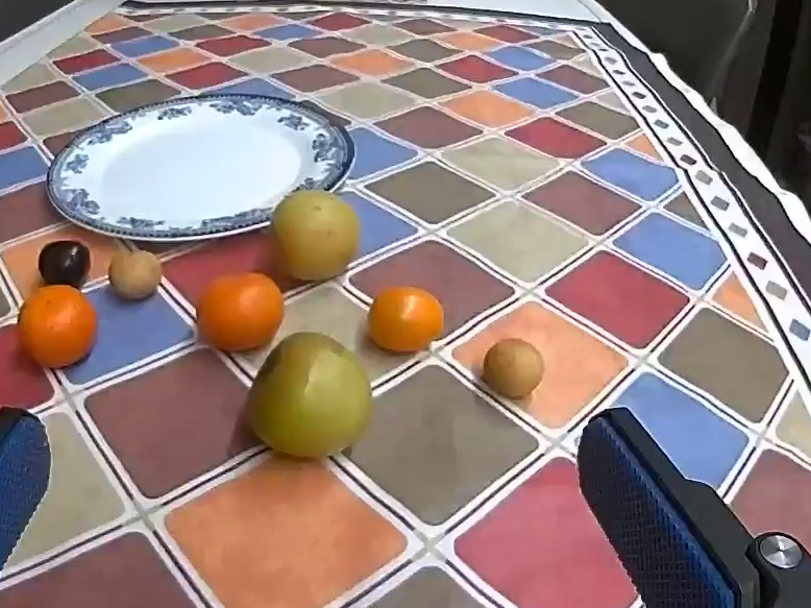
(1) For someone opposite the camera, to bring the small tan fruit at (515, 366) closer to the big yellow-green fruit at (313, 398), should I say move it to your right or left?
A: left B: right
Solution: B
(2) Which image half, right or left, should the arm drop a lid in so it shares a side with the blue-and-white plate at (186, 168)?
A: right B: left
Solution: B
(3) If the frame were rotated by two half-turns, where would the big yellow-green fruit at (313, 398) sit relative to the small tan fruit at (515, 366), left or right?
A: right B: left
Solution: B
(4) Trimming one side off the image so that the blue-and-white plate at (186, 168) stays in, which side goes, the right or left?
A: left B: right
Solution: B
